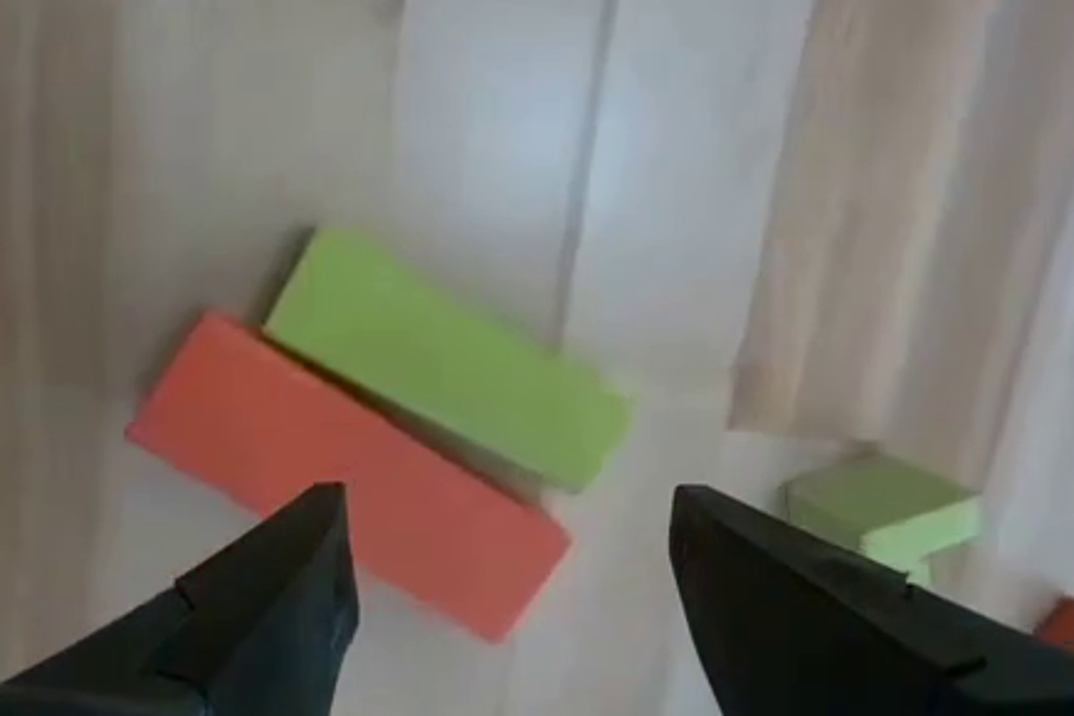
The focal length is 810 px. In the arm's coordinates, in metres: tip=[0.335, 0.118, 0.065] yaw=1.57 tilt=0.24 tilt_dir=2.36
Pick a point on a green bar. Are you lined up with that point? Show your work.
Green bar: at (445, 361)
Spot straight below the gripper: (452, 426)
Gap right in the picture ≈ -0.001 m
Gap up in the picture ≈ 0.013 m
Picture right, in the arm's axes = (cos(yaw), sin(yaw)) = (cos(1.57), sin(1.57)) = (0.001, 1.000)
Picture up, in the arm's axes = (-sin(yaw), cos(yaw)) = (-1.000, 0.001)
Move = gap right × picture right + gap up × picture up = -0.001 × (0.001, 1.000) + 0.013 × (-1.000, 0.001) = (-0.013, -0.001) m
New position = tip + move = (0.335, 0.118) + (-0.013, -0.001) = (0.322, 0.117) m
Length of the move = √((-0.013)² + (-0.001)²) = 0.013 m
Lined up (within 0.02 m)? 0.013 < 0.02, so yes
